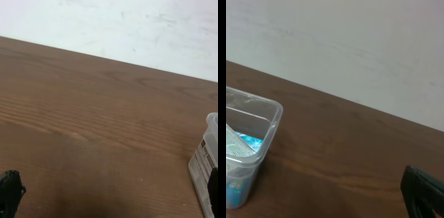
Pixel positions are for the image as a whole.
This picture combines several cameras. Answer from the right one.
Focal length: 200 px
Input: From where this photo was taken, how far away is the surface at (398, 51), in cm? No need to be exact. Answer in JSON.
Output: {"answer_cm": 56}
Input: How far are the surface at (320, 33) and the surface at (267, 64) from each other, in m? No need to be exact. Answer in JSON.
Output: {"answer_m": 0.19}
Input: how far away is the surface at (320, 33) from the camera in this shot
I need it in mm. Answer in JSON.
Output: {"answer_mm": 525}
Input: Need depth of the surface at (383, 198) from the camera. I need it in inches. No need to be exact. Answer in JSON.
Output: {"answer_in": 13}
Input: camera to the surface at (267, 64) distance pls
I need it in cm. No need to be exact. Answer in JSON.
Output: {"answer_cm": 57}
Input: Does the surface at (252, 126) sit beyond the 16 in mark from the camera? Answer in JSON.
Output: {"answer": false}
